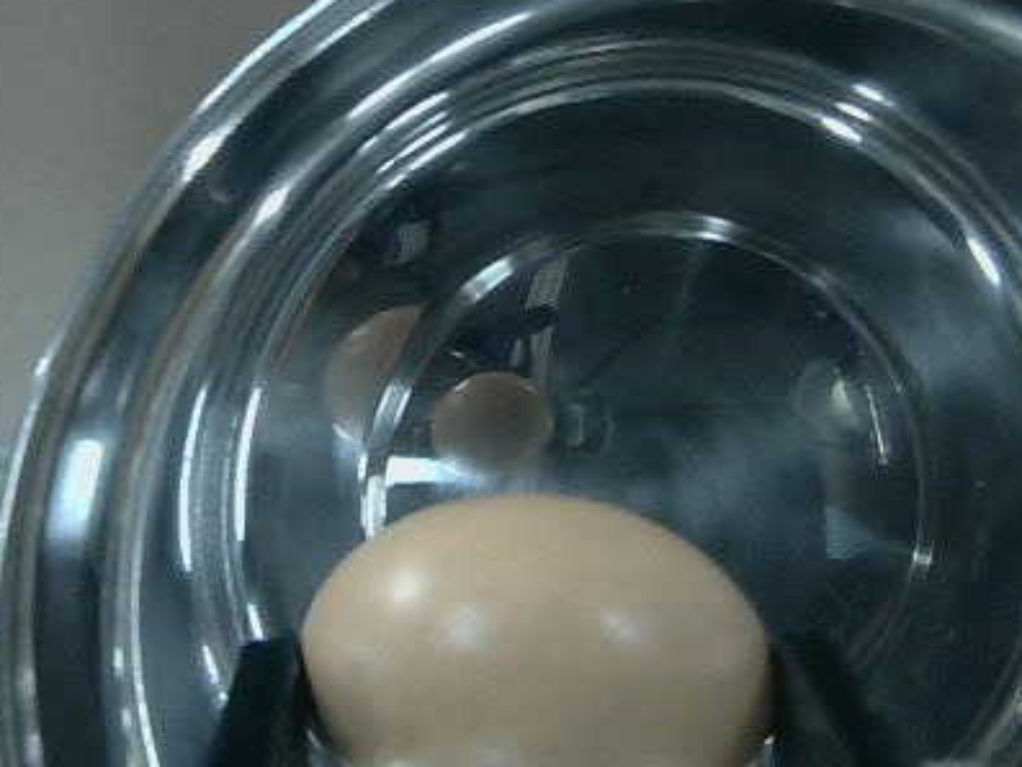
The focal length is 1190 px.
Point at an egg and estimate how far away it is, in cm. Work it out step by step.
Location: (534, 665)
Opposite edges: (310, 676), (768, 676)
Size in the image = 768 − 310 = 458 px
True size ≈ 5.5 cm
Depth = focal length × true size / size in the image = 1190 × 5.5 / 458 = 14.3 cm
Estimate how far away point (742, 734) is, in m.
0.140
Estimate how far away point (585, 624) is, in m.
0.139
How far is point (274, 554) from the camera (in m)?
0.248
